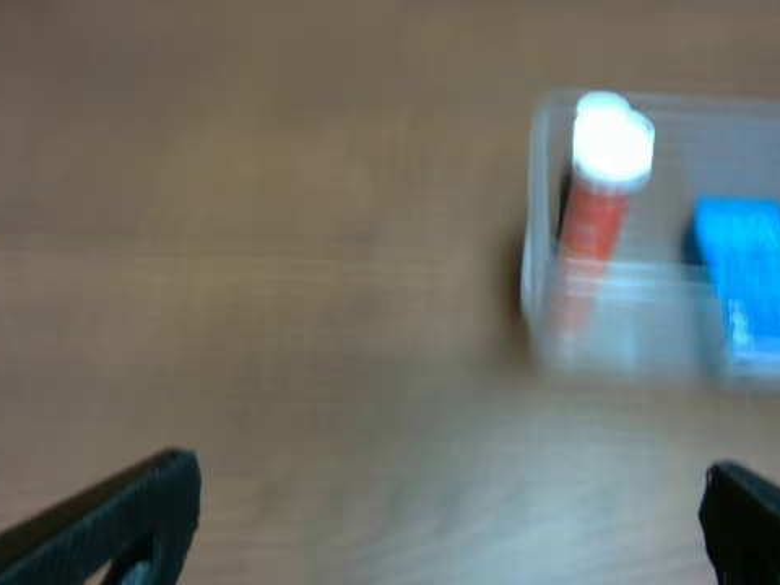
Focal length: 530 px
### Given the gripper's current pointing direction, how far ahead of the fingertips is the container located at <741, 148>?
10.2 inches

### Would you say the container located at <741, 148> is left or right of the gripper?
right

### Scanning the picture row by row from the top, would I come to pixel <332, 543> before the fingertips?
no

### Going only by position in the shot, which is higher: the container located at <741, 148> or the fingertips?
the container located at <741, 148>

